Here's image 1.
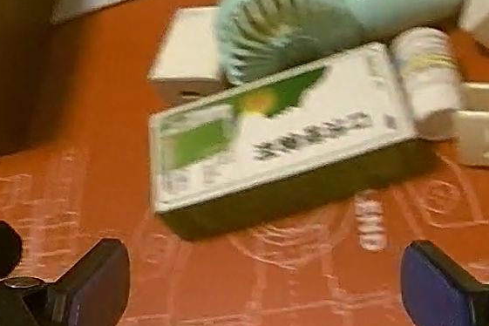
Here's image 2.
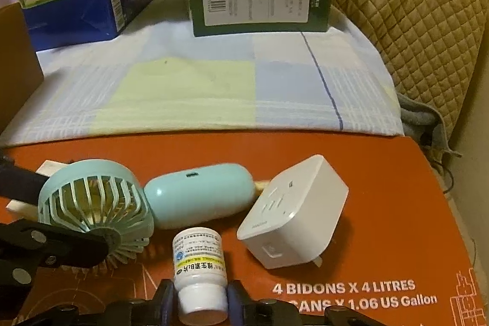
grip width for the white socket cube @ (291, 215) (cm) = 6.0
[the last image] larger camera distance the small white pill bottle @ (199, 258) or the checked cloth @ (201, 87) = checked cloth
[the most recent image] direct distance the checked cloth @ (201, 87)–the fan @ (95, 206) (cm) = 19.1
